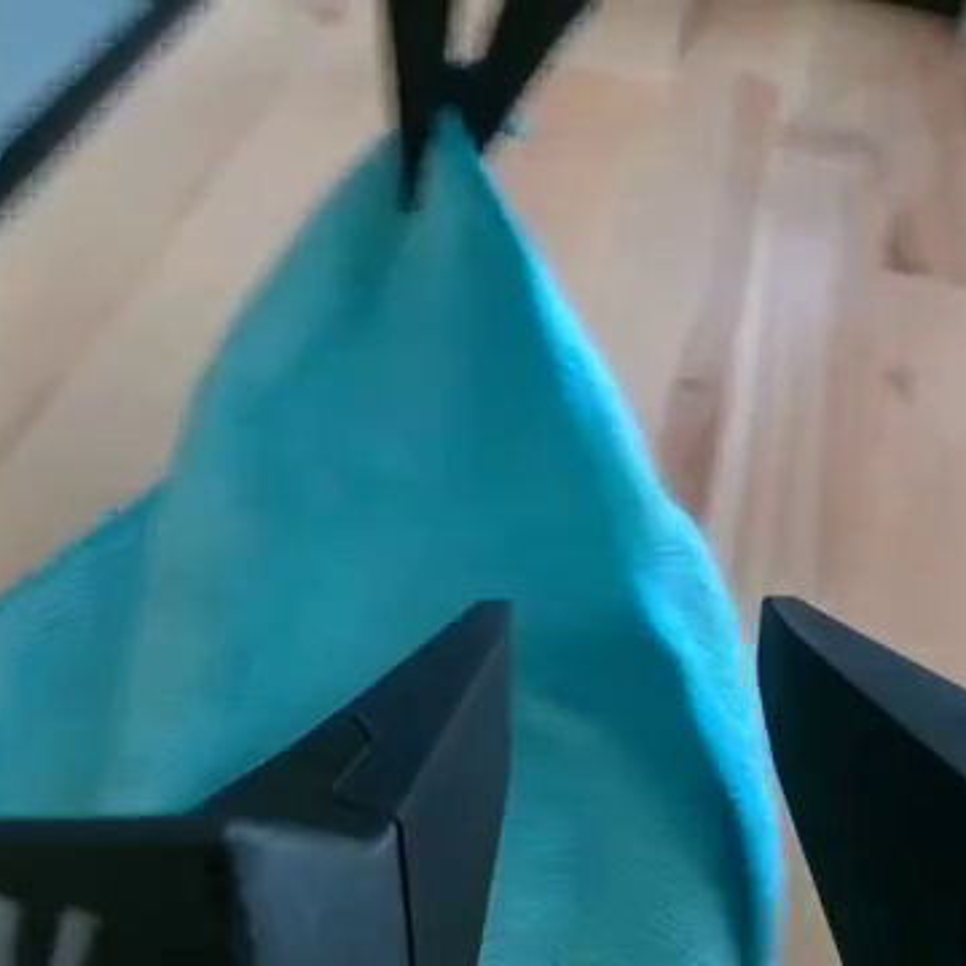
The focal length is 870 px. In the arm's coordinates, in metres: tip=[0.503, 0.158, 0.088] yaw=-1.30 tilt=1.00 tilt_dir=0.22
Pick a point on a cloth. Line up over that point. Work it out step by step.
Cloth: pixel (629, 709)
Where the gripper would land: (580, 819)
Gap right in the picture ≈ 0.010 m
Gap up in the picture ≈ 0.020 m
Picture right, in the arm's axes = (cos(yaw), sin(yaw)) = (cos(-1.30), sin(-1.30)) = (0.267, -0.964)
Picture up, in the arm's axes = (-sin(yaw), cos(yaw)) = (0.964, 0.267)
Move = gap right × picture right + gap up × picture up = 0.010 × (0.267, -0.964) + 0.020 × (0.964, 0.267) = (0.022, -0.004) m
New position = tip + move = (0.503, 0.158) + (0.022, -0.004) = (0.525, 0.154) m
Distance to move = √(0.022² + (-0.004)²) = 0.022 m
Lined up to begin with (within 0.02 m)? 0.022 ≥ 0.02, so no
